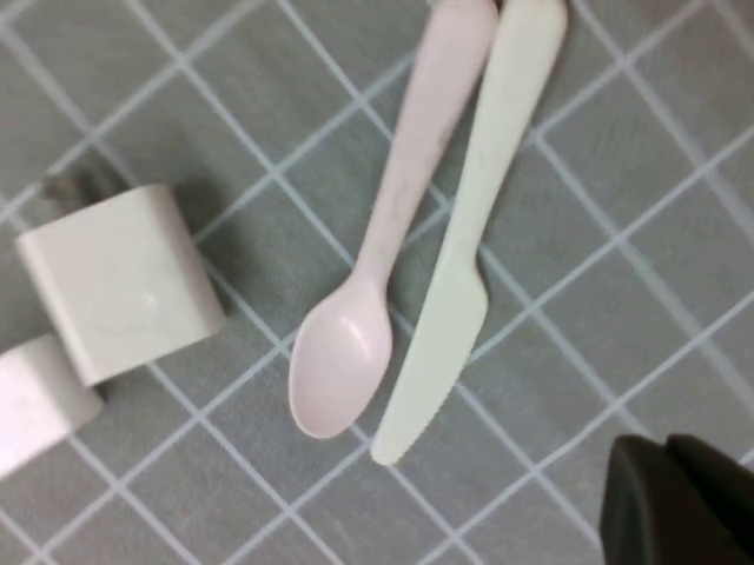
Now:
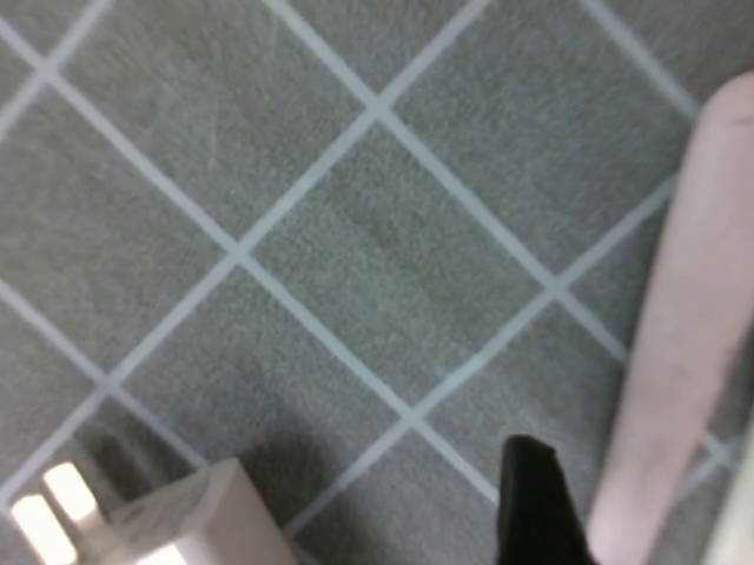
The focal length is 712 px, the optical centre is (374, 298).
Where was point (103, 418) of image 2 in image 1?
[85, 158]
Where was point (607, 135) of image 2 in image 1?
[393, 21]
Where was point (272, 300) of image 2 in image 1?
[199, 93]
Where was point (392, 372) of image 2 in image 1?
[265, 142]
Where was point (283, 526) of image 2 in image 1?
[191, 235]
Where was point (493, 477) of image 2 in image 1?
[319, 214]
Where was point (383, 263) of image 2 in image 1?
[264, 76]
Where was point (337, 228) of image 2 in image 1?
[239, 53]
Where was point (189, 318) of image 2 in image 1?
[146, 98]
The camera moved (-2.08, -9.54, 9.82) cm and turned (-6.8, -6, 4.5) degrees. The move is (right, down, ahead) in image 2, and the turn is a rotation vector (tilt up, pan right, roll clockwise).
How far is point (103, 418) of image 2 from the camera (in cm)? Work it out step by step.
In image 1: (85, 158)
Lens distortion: small
Corrected for the turn = (85, 158) rotated by (6.8, 6, -4.5) degrees = (149, 95)
Disparity in y = 95 − 418 = -323 px
Pixels from centre = 95 − 298 = -203 px
Depth = (focal length × move down − pixels from centre × move ahead) / disparity = (712 × (-9.54) − (-203) × 9.82) / (-323) = (-6792.48 − (-1993.46)) / (-323) = -4799.02 / (-323) = 14.9 cm
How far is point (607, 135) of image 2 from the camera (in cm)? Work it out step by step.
In image 1: (393, 21)
Lens distortion: small
Corrected for the turn = (393, 21) rotated by (6.8, 6, -4.5) degrees = (445, -88)
Disparity in y = -88 − 135 = -223 px
Pixels from centre = -88 − 298 = -386 px
Depth = (focal length × move down − pixels from centre × move ahead) / disparity = (712 × (-9.54) − (-386) × 9.82) / (-223) = (-6792.48 − (-3790.52)) / (-223) = -3001.96 / (-223) = 13.5 cm
